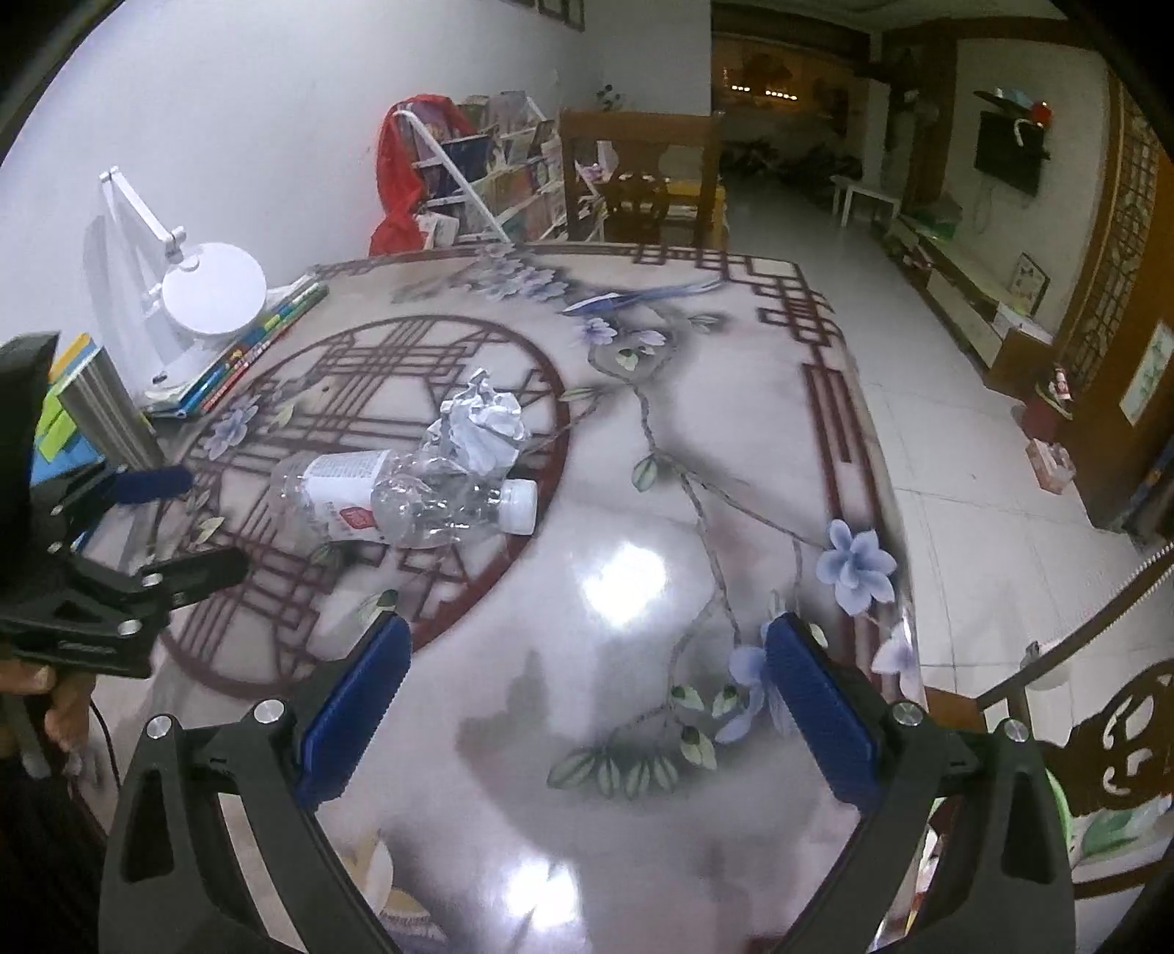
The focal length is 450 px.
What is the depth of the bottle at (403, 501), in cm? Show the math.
Physical size ≈ 5.4 cm
Endpoints: (403, 453), (403, 547)
Size in pixels = 547 - 453 = 94 px
Depth = focal length × physical size / size in pixels = 450 × 5.4 / 94 = 25.9 cm
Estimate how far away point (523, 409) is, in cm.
34.6
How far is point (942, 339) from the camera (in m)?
1.851
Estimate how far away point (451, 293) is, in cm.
50.5
